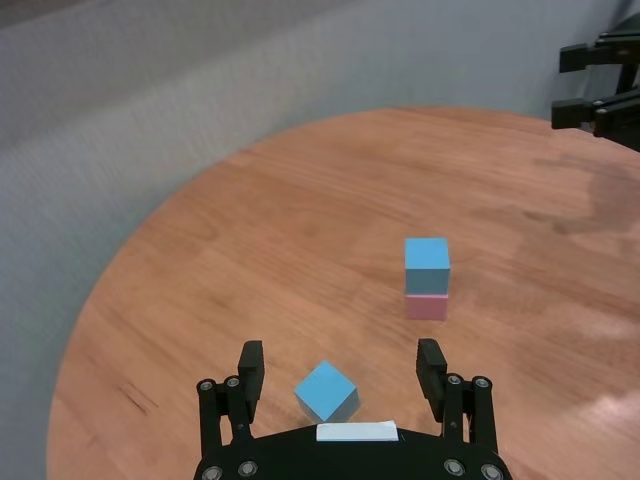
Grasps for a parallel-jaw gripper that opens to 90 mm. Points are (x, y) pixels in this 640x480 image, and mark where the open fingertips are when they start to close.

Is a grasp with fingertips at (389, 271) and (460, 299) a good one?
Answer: Yes

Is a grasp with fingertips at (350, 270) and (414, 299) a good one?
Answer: No

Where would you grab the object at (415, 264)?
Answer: [[390, 280], [460, 280]]

